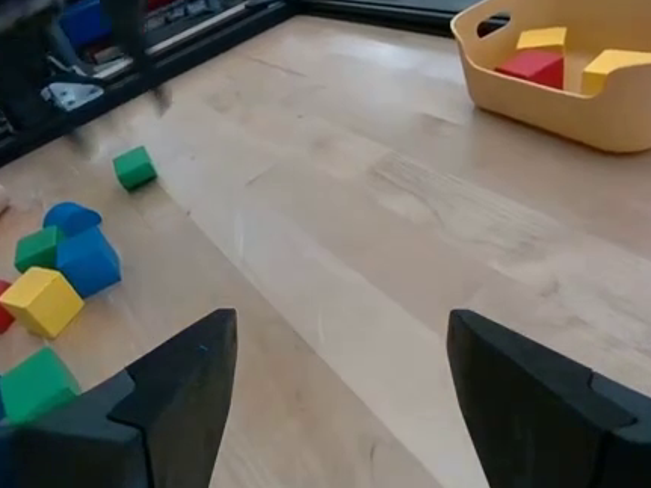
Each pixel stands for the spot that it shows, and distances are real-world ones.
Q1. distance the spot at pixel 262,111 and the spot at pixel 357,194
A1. approx. 18 cm

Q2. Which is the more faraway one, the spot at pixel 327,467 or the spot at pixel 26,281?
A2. the spot at pixel 26,281

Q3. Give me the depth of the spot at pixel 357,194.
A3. approx. 32 cm

